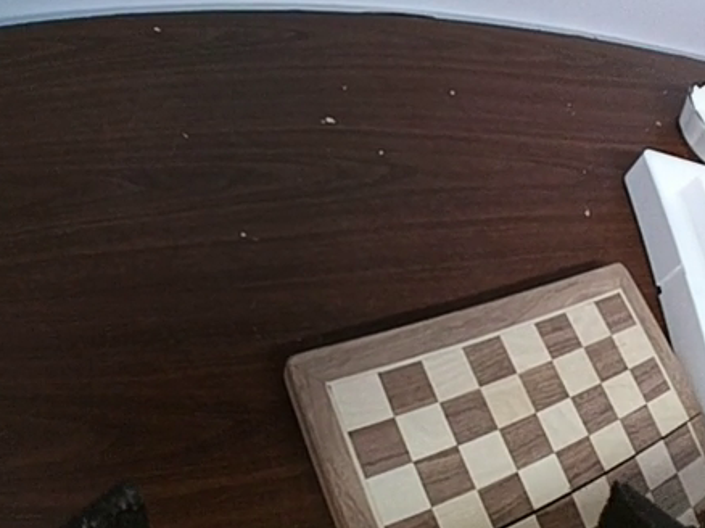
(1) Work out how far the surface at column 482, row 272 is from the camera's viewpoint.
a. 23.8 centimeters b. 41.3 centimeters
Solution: b.
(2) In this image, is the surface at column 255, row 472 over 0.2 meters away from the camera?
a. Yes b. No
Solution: a.
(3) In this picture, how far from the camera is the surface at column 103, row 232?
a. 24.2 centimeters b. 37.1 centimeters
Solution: b.
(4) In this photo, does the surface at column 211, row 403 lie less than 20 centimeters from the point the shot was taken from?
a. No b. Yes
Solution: a.
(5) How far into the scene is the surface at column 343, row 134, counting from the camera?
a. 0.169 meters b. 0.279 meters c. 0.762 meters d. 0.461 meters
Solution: d.
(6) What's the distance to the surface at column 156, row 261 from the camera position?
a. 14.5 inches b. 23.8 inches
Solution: a.
